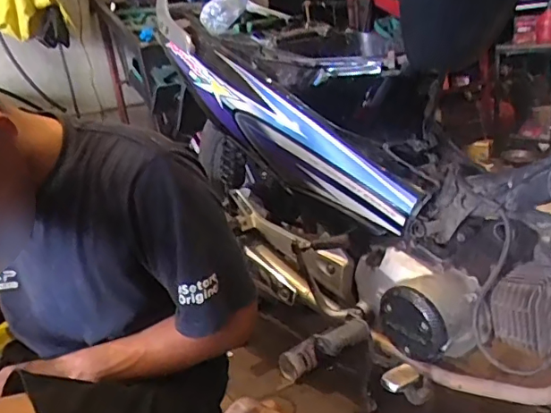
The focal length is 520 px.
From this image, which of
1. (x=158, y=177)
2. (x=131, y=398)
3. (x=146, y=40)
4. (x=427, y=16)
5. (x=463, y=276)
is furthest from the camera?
(x=146, y=40)

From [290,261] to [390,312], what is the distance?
0.36m

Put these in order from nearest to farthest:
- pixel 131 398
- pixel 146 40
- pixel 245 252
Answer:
pixel 131 398 → pixel 245 252 → pixel 146 40

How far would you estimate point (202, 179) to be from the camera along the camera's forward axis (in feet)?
2.28

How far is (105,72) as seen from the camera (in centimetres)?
224.3

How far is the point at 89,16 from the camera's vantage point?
2165 millimetres

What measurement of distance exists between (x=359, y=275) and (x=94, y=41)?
5.794 feet

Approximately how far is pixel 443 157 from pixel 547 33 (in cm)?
168.1

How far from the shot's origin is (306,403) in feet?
3.82

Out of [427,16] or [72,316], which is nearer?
[427,16]

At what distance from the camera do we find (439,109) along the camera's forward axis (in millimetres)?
2692

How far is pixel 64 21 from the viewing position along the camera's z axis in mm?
2113

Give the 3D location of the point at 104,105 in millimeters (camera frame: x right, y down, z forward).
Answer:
(-743, -437, 2259)

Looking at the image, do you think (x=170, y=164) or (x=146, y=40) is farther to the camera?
(x=146, y=40)

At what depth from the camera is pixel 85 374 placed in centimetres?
72.0

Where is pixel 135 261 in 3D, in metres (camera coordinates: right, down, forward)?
(-0.187, 0.073, 0.695)

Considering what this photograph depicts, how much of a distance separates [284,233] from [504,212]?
0.46 metres

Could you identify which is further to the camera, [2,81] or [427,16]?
[2,81]

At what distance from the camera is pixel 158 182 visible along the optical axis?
636 mm

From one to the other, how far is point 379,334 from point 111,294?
482mm

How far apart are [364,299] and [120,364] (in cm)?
46.3

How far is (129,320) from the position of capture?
736 mm

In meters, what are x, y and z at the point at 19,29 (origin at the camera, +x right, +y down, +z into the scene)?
(-0.994, -0.685, 2.019)
